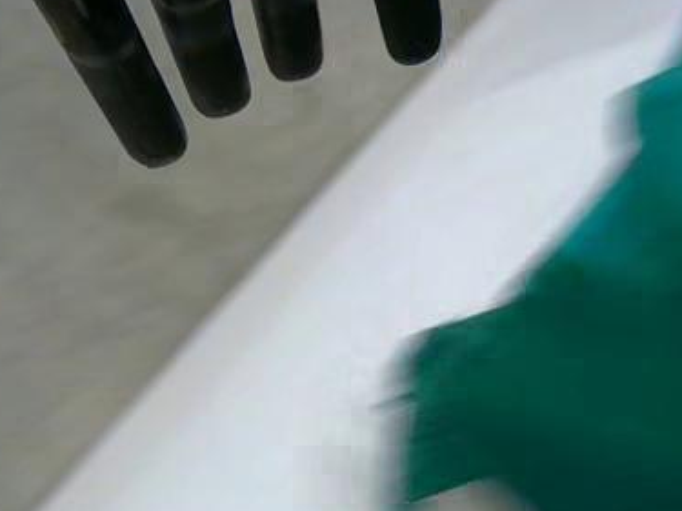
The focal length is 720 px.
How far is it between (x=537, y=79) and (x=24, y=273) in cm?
40.8

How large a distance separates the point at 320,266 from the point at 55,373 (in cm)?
24.3

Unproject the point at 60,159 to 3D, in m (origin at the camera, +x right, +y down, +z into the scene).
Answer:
(-0.219, -0.076, 0.588)

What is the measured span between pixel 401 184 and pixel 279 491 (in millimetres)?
252

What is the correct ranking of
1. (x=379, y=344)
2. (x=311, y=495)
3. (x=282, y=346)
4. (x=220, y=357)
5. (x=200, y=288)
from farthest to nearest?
(x=200, y=288)
(x=220, y=357)
(x=282, y=346)
(x=379, y=344)
(x=311, y=495)

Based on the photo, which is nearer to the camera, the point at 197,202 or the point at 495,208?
the point at 495,208

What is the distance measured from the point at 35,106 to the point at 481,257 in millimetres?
421

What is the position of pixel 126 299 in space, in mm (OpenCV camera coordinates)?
(-174, 36, 603)

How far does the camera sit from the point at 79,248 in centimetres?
59.0

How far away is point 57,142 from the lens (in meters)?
0.59

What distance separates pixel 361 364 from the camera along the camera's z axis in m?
0.32

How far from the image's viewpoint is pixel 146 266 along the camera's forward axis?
610 millimetres

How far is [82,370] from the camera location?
0.59 meters

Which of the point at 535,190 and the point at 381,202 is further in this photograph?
the point at 381,202

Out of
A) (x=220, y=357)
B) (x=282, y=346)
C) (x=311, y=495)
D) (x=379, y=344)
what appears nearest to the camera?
(x=311, y=495)

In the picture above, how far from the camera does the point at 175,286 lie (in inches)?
24.38

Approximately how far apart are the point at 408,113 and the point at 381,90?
0.07 m

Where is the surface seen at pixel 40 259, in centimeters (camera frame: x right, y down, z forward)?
(-23.1, 0.3, 57.7)

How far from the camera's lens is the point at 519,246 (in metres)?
0.29

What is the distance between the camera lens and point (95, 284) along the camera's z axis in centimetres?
59.3

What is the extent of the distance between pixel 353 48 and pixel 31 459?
458 mm

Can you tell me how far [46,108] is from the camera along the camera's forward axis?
1.922 feet

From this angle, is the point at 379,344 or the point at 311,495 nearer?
the point at 311,495
